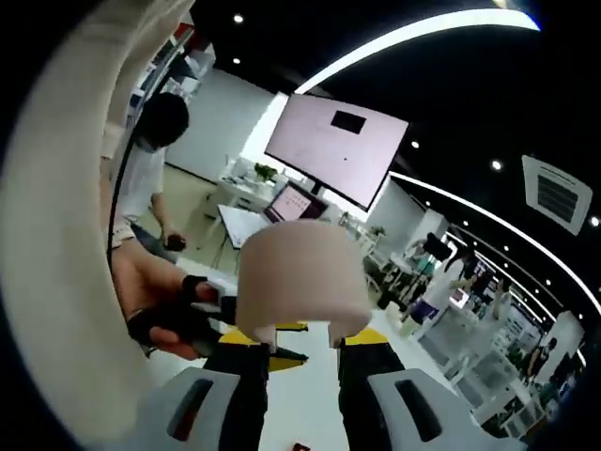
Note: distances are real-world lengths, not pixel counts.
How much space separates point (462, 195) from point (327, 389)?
15.582ft

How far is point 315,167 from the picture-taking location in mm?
744

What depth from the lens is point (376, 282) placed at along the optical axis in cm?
370.2

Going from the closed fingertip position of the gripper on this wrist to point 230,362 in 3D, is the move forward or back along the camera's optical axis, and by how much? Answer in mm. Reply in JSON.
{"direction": "back", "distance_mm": 66}

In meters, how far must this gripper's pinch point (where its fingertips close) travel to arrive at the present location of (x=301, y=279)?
0.082

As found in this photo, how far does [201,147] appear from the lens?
143.56 inches

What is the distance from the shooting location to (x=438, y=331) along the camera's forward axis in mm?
1274

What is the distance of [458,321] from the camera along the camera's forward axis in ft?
3.824

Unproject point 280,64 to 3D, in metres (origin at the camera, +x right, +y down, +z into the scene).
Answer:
(-0.424, -3.016, 2.610)

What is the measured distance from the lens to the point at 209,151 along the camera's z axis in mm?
3742

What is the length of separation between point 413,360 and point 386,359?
945mm

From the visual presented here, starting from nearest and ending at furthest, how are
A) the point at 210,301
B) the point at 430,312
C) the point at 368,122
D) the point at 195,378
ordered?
the point at 195,378
the point at 210,301
the point at 368,122
the point at 430,312

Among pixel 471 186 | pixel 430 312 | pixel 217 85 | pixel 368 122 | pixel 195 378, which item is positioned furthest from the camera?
pixel 217 85

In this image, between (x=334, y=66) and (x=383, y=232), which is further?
(x=383, y=232)

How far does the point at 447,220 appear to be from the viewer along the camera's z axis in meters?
5.259

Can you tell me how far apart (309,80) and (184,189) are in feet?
9.431

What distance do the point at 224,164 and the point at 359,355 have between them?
178.24 inches

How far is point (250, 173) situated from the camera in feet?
7.696

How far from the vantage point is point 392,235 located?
570.8 cm

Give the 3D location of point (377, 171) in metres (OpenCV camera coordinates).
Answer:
(0.242, -0.198, 0.597)

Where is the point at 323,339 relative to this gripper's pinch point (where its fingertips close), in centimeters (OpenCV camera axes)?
(5.3, 29.8, 45.4)

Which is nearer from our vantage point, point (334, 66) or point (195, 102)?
point (334, 66)

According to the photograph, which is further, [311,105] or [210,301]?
[311,105]

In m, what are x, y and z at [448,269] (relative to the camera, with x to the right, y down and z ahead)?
(1.589, 0.410, 1.738)

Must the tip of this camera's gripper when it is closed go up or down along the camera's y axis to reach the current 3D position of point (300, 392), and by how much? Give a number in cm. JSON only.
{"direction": "down", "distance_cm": 32.0}

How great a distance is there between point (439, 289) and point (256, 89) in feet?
15.710

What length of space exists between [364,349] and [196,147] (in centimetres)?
466.0
